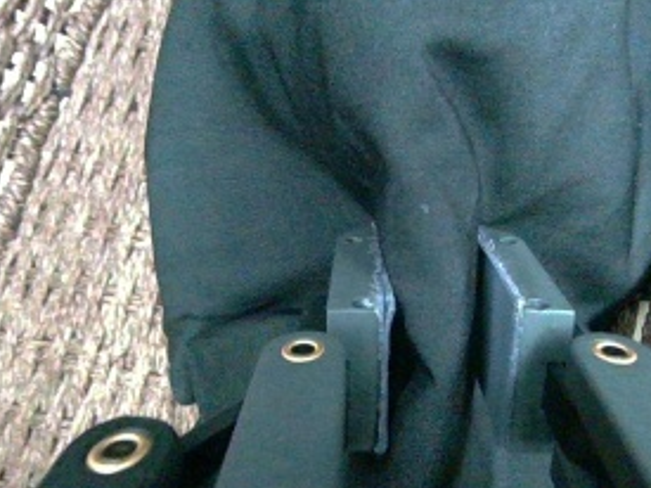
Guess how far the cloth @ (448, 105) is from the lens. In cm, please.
8.1 cm.

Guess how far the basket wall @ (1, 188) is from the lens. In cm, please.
21.7 cm.

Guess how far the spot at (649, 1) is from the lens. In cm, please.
9.2 cm.

